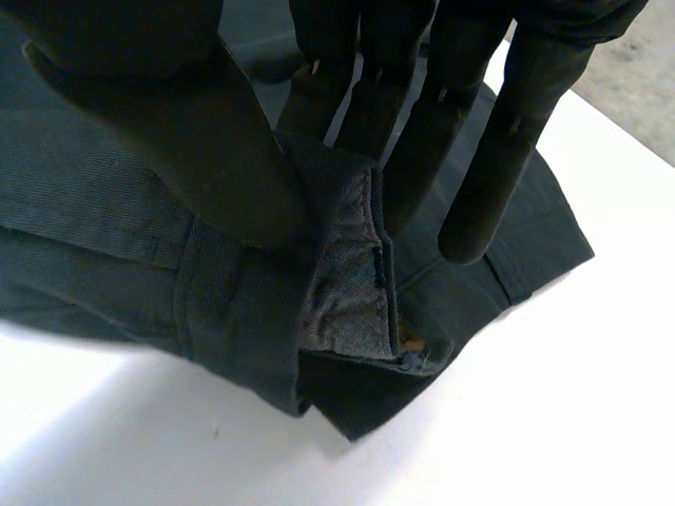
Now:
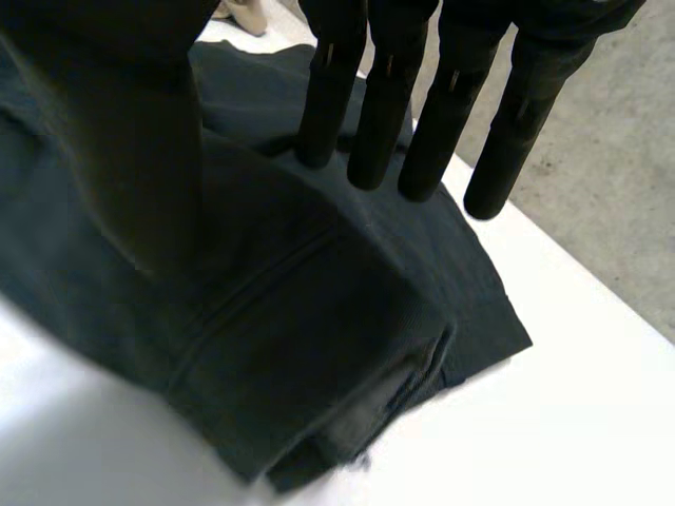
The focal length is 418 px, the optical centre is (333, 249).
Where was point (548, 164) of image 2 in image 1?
[633, 47]
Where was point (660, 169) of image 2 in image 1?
out of view
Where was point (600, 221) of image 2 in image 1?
out of view
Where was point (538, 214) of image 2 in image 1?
[616, 110]
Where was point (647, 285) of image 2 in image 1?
out of view
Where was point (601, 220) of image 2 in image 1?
out of view
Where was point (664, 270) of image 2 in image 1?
out of view
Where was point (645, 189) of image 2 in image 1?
out of view
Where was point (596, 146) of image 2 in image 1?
out of view
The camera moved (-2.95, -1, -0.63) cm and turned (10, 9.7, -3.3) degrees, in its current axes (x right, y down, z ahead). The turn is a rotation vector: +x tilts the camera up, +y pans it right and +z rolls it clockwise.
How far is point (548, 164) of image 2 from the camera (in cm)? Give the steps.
Match in image 1: (633, 47)
Lens distortion: small
Without the rotation = (633, 47) rotated by (-10, -9.7, 3.3) degrees = (530, 158)
Disparity in x = 530 − 548 = -18 px
Pixels from centre = 530 − 333 = 197 px
Depth = (focal length × move right − pixels from centre × move ahead) / disparity = (418 × (-2.95) − 197 × (-0.63)) / (-18) = (-1233.1 − (-124.11)) / (-18) = -1108.99 / (-18) = 61.6 cm
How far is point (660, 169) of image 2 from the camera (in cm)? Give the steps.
Match in image 1: out of view, so can't triangulate
Depth ≈ 53.5 cm
